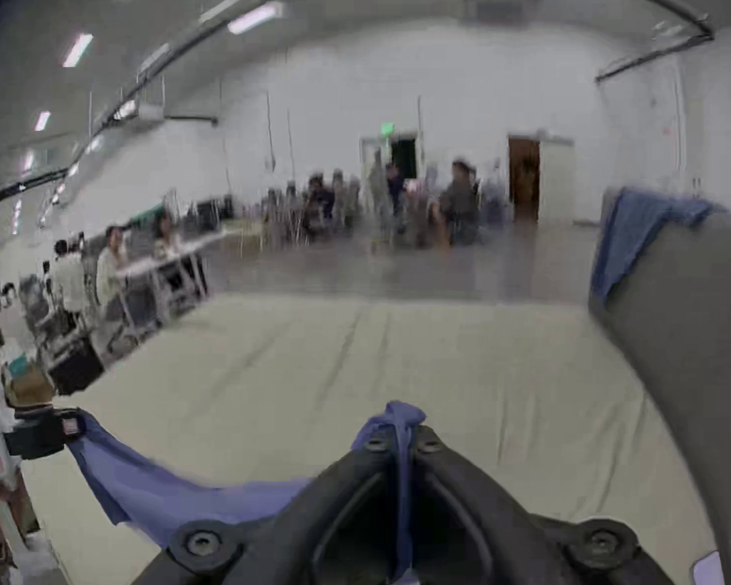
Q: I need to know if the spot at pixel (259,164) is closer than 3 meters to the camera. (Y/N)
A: N
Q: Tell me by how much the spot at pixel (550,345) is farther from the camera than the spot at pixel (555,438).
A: 0.30 meters
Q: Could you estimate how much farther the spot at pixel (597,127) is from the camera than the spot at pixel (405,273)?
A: 1.19 meters
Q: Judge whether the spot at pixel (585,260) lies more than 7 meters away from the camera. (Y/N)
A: N
